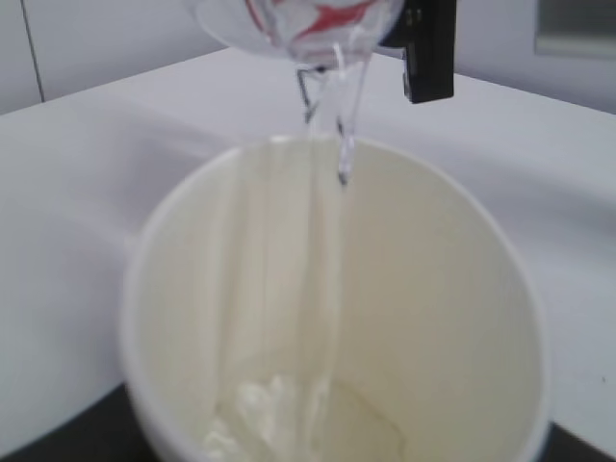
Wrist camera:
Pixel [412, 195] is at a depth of 0.112 m.
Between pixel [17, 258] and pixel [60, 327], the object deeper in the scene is pixel [17, 258].
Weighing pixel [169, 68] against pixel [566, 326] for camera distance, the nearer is pixel [566, 326].
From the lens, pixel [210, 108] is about 0.415 m away.
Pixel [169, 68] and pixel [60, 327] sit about 0.348 m from each other.
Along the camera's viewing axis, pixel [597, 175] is 0.387 m out.
